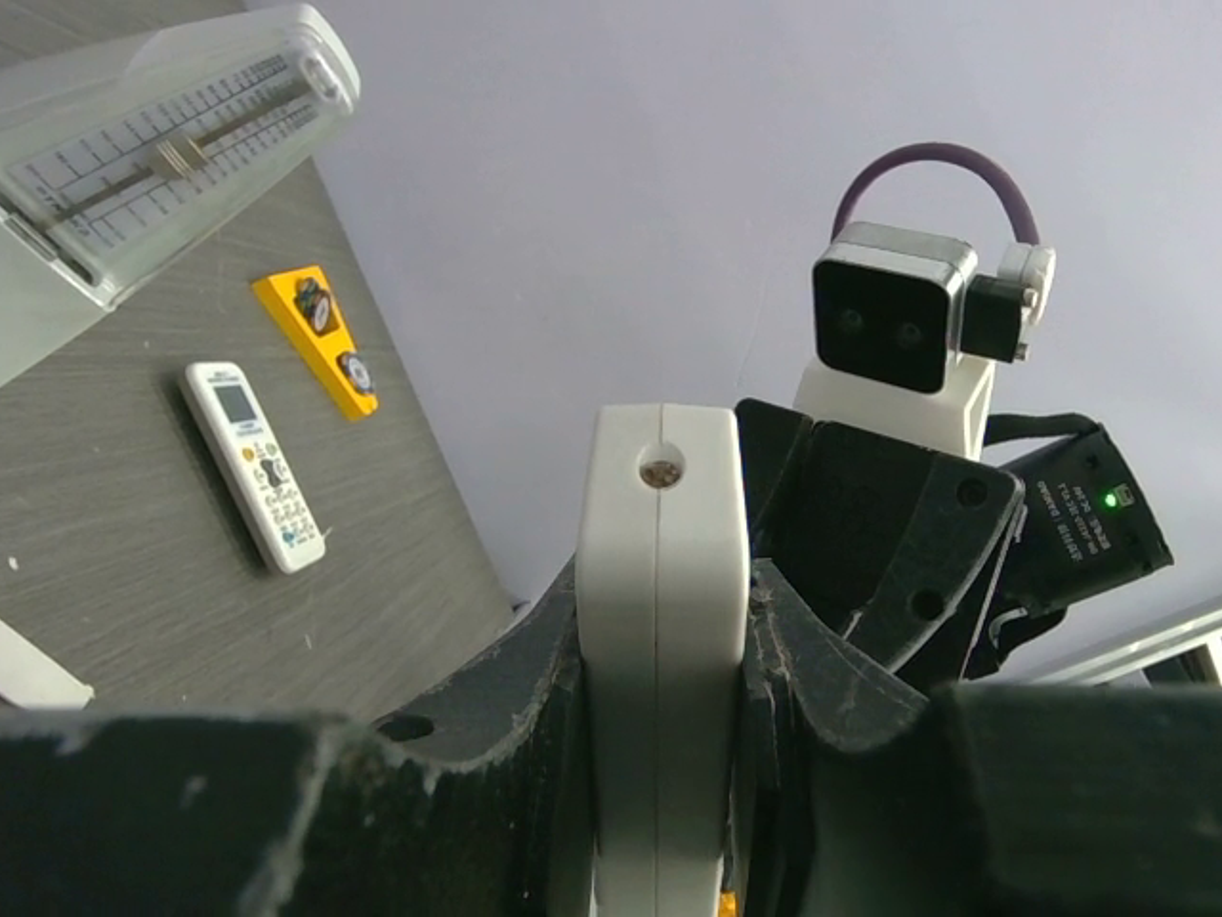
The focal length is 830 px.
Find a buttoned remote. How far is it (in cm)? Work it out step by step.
Location: (256, 470)
Opposite edges: (203, 364), (305, 567)
Span in pixels = sqrt((305 - 203)**2 + (567 - 364)**2) = 227 px
True span ~ 13.0 cm
Distance = focal length * true span / span in pixels = 830 * 13.0 / 227 = 47.5 cm
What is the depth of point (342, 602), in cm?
55.4
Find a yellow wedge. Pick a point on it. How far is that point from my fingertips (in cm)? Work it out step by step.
Where the fingertips would meet: at (675, 563), depth ~ 14.9 cm
Yellow wedge: at (323, 339), depth ~ 64.5 cm
Forward = object depth - fingertip depth = 64.5 - 14.9 = 49.6 cm
Right of the fingertips ~ -28.7 cm
Down from the fingertips ~ -11.4 cm
Total distance = sqrt(forward**2 + right**2 + down**2) = sqrt(49.6**2 + (-28.7)**2 + (-11.4)**2) = 58.4 cm
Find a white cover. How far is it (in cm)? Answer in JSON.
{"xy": [8, 658], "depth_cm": 31.1}
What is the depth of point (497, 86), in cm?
84.2
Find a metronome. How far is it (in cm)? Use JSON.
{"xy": [111, 174], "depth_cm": 32.2}
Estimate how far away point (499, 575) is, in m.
0.888
